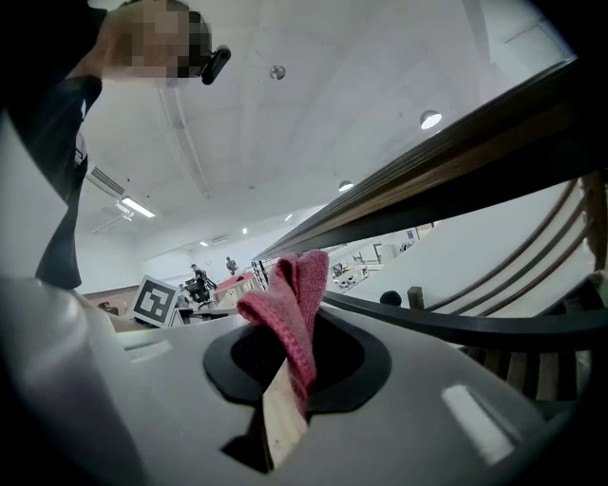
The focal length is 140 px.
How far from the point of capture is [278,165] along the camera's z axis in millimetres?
4002

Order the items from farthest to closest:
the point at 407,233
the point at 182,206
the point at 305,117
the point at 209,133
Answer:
the point at 407,233
the point at 182,206
the point at 305,117
the point at 209,133

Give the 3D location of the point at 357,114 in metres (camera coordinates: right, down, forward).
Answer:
(1.327, -3.007, 2.782)

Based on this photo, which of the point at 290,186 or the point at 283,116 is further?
the point at 290,186

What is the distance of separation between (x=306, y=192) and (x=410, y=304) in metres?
4.68

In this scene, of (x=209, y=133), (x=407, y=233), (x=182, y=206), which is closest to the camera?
(x=209, y=133)

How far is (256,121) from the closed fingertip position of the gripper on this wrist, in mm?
3365

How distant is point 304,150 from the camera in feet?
12.16

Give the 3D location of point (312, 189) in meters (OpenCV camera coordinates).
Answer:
(0.307, -1.762, 5.253)

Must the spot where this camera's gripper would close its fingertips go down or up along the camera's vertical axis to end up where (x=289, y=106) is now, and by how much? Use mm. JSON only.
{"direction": "up", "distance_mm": 2614}

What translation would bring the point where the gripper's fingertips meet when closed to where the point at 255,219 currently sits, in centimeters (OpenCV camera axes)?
(-163.5, -59.7, 454.0)

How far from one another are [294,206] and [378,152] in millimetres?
3823

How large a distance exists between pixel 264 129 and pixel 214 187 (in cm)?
228.3

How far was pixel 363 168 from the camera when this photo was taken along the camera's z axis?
5484mm

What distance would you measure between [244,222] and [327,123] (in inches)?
147.93

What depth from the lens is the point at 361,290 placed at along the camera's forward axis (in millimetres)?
2436

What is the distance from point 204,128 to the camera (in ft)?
6.35

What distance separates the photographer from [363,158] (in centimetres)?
480.5

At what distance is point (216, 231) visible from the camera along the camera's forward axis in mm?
4116

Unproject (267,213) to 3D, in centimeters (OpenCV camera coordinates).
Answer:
(-125.5, -78.5, 479.5)

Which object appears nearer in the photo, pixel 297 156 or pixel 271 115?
pixel 271 115

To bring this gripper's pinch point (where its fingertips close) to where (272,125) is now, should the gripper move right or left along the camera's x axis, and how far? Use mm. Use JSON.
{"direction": "left", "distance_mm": 673}

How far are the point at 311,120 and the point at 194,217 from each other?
4231mm

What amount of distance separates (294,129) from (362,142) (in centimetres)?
240.2

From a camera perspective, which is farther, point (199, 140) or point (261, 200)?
point (261, 200)

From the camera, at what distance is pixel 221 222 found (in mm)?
4171

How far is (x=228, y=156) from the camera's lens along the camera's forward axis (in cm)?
289.5
